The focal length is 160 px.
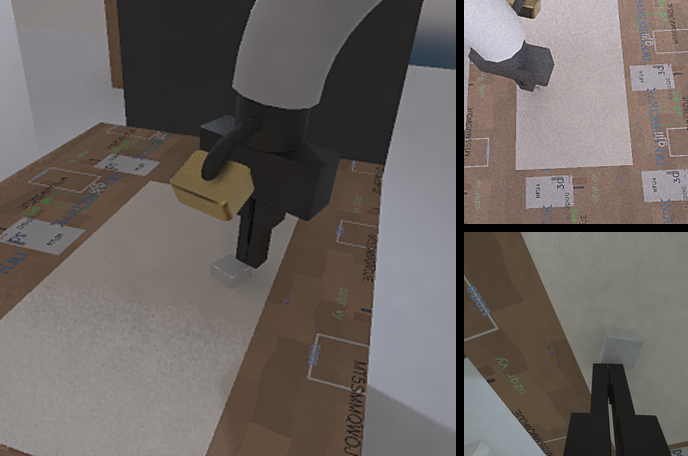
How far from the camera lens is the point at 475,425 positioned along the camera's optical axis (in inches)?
48.45

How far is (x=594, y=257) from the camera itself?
4.82 inches

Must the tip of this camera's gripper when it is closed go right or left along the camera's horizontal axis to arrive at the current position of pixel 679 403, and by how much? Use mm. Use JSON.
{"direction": "right", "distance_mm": 98}

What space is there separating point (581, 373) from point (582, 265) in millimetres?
107

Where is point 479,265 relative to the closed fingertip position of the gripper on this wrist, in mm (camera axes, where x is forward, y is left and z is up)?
(-15, 106, 90)

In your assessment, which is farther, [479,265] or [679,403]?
[679,403]

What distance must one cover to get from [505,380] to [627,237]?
0.595ft

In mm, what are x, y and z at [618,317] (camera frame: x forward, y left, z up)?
(142, -40, 25)

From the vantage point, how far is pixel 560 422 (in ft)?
0.691

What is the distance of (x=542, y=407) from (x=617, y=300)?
155 mm

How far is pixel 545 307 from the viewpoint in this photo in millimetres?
144

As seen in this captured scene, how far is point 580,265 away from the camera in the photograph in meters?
0.126

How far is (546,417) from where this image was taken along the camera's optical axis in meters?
0.208

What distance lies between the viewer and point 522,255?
127 millimetres

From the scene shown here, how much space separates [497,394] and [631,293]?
0.603ft

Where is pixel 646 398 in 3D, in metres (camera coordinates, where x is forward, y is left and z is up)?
(0.183, -0.086, -0.066)

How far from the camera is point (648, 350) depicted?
6.09 inches

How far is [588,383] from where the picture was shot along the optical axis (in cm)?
17.8

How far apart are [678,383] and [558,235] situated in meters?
0.189

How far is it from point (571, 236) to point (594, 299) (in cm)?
4.9

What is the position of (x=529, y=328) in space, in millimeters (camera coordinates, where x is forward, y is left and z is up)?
(154, 43, 15)
